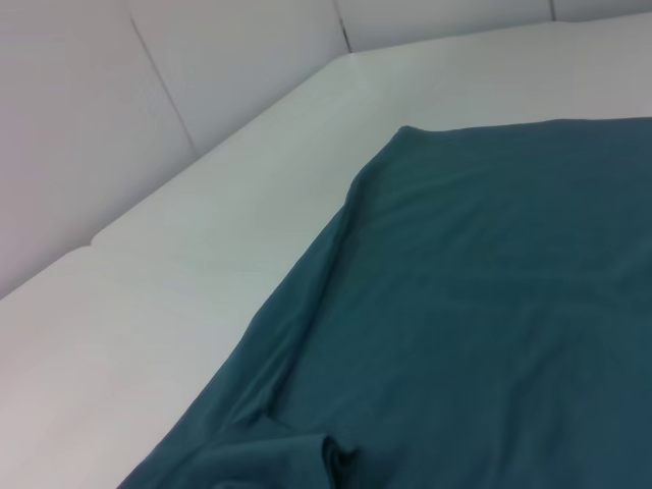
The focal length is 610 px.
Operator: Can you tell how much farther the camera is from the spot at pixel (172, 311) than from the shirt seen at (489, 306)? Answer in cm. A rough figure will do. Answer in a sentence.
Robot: The additional distance from the camera to the spot at pixel (172, 311), beyond the shirt seen at (489, 306), is 14 centimeters.
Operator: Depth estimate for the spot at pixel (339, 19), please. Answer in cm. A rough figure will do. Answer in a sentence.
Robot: Looking through the camera, the spot at pixel (339, 19) is about 110 centimeters away.
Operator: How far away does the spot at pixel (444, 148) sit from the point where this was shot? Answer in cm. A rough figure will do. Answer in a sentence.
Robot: The picture puts the spot at pixel (444, 148) at a depth of 64 centimeters.
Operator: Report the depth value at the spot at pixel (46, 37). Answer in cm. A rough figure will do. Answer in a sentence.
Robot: From the lens, the spot at pixel (46, 37) is about 74 centimeters away.
